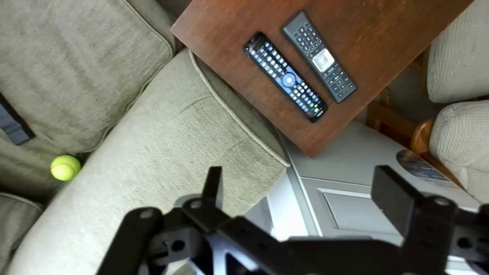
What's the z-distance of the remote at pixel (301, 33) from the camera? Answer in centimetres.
52.8 centimetres.
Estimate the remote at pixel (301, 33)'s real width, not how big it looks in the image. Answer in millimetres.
47 millimetres.
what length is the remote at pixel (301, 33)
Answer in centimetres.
19.1 centimetres.
